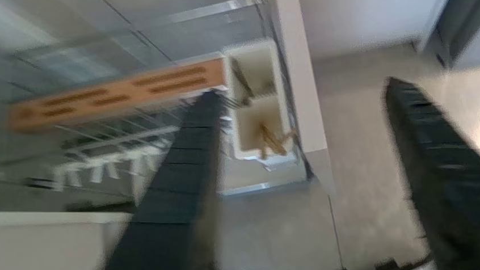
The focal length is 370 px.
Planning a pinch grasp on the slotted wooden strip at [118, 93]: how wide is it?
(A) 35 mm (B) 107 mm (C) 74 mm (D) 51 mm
D
